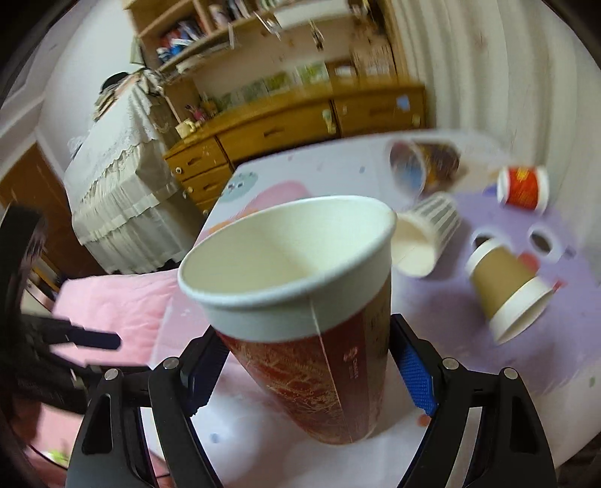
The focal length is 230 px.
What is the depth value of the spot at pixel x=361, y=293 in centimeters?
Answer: 6.4 centimeters
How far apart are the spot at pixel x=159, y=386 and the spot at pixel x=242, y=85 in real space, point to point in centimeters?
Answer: 179.1 centimeters
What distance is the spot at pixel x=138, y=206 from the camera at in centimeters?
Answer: 125.9 centimeters
